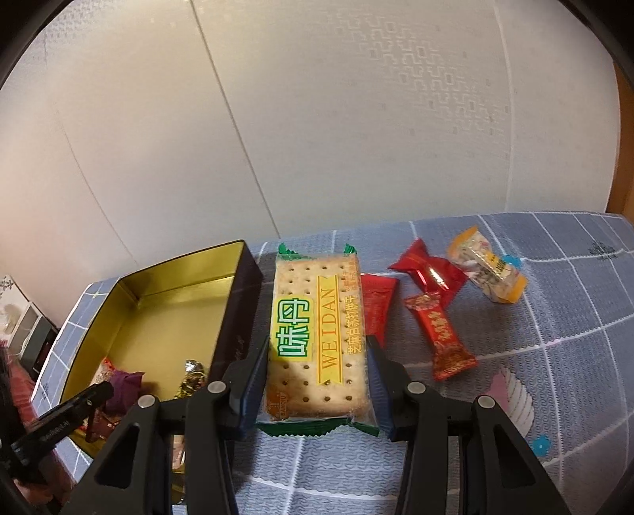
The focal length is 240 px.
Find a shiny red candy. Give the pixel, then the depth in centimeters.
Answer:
(429, 271), 21.5 centimeters

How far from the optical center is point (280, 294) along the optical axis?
0.418 ft

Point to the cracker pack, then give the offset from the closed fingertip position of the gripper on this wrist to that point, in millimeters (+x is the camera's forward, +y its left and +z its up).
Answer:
[317, 337], offset (-18, 0, 8)

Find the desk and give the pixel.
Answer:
(555, 356)

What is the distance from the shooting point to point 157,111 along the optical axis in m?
0.250

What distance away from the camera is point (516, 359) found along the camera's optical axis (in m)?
0.141

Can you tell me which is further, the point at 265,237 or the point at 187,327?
the point at 265,237

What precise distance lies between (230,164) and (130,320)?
303mm

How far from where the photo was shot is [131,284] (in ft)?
1.098

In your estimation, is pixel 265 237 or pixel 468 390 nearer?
pixel 468 390

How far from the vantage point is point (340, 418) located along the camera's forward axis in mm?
94

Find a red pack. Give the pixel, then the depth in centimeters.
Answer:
(377,305), 20.9 centimeters

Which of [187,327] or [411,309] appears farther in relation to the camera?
[187,327]

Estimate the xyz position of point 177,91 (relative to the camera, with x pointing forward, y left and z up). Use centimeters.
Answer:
(23.1, 19.7, 26.7)

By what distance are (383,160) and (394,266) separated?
158mm

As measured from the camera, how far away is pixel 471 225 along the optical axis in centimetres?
26.6

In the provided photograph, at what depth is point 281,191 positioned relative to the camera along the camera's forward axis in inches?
13.62

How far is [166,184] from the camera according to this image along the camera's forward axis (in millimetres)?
344

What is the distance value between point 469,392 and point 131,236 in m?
0.633

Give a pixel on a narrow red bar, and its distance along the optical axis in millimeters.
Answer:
(440, 337), 167 millimeters

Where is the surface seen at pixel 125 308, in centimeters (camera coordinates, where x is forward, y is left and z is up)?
(33.2, 33.4, -5.6)

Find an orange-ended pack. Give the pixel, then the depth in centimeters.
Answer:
(487, 269), 17.4 centimeters

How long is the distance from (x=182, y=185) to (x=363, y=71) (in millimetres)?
326
